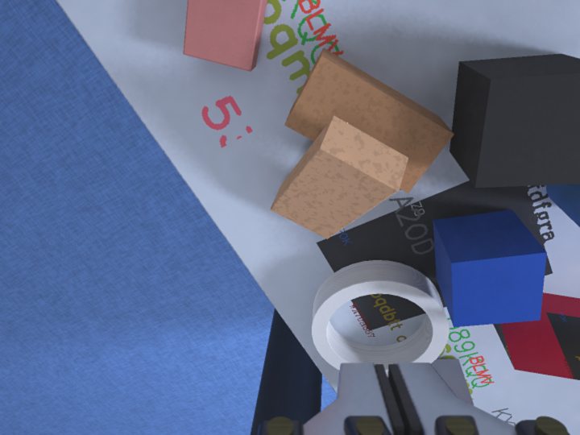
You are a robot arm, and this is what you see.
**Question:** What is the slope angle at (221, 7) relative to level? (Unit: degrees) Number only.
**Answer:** 0

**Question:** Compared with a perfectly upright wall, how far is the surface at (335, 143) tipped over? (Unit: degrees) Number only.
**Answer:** 36

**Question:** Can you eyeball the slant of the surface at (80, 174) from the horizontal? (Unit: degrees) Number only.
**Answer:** 0

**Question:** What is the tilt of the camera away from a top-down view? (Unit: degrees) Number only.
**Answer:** 30

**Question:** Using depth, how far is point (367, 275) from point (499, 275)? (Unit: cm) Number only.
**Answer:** 8.2

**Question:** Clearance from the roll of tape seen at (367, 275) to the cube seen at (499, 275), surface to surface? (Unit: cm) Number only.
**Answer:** 0.5

